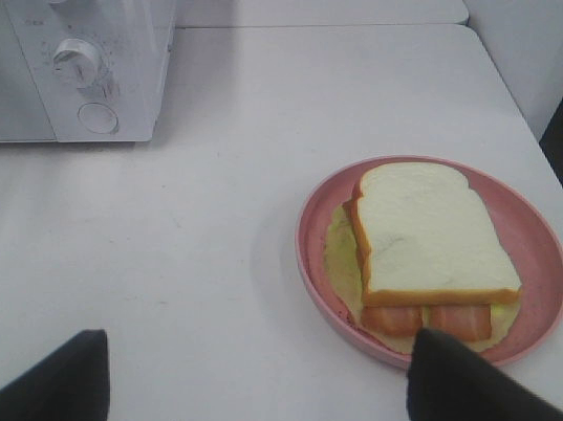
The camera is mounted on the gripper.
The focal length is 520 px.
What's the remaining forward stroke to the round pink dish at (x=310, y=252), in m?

Around 0.292 m forward.

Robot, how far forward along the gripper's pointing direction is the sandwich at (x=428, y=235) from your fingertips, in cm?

Close to 26.3 cm.

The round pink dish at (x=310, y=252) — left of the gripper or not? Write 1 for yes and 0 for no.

0

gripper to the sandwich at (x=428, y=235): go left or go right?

Pretty sure it's right.

